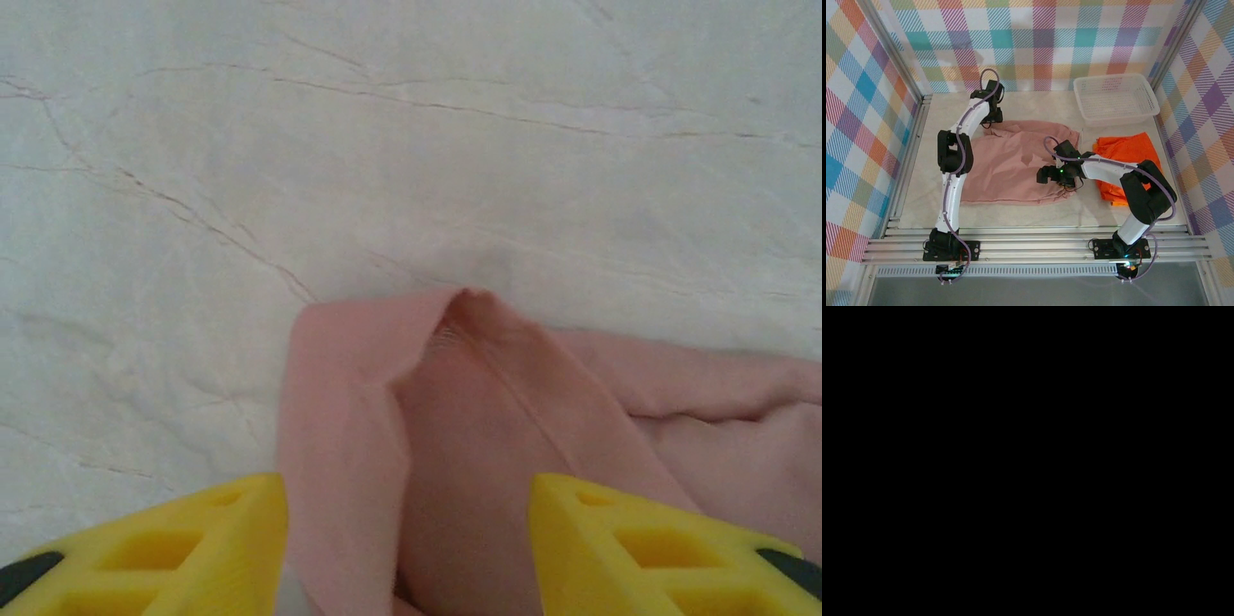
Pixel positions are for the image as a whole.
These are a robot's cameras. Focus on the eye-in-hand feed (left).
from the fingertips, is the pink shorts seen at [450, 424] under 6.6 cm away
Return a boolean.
true
